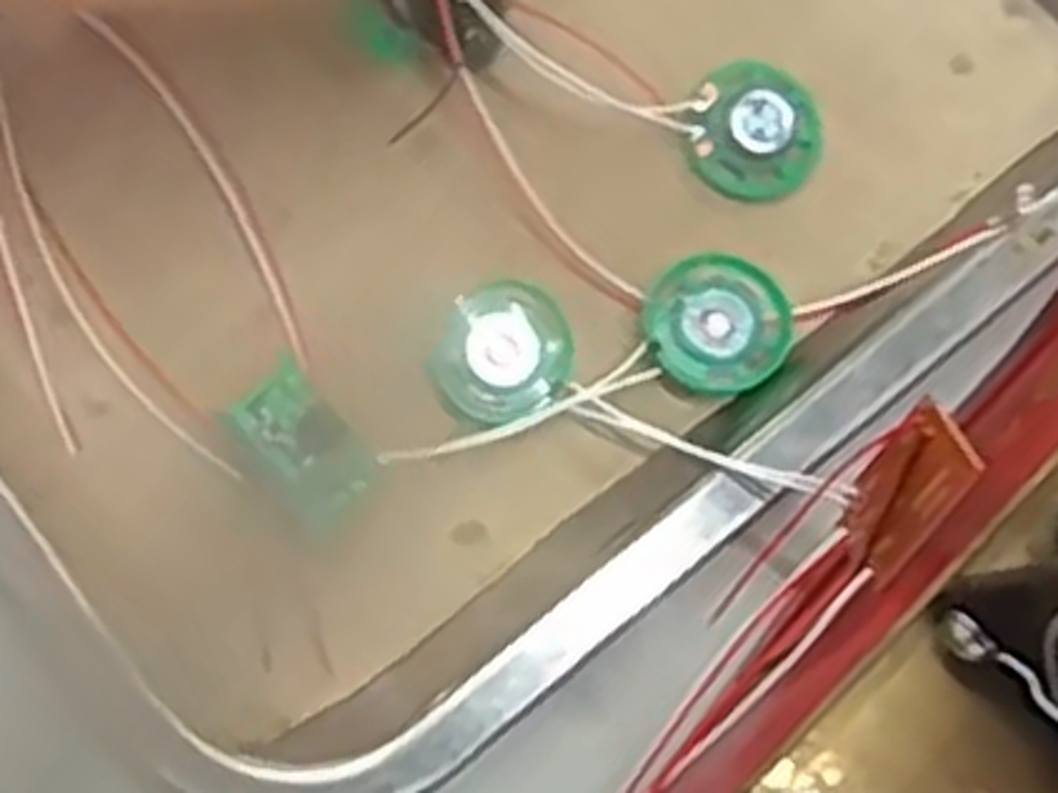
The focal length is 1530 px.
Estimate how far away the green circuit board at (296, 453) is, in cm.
29.2
